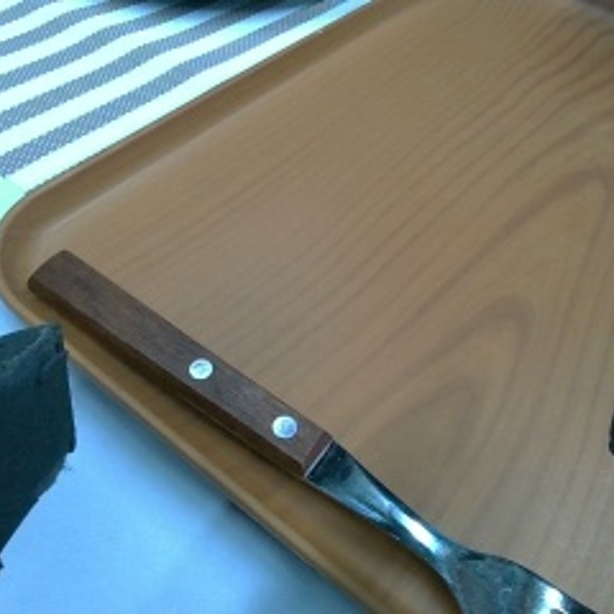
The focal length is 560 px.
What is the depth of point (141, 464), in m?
0.144
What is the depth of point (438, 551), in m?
0.133
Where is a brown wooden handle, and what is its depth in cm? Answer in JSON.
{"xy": [139, 336], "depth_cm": 15.4}
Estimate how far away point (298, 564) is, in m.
0.135
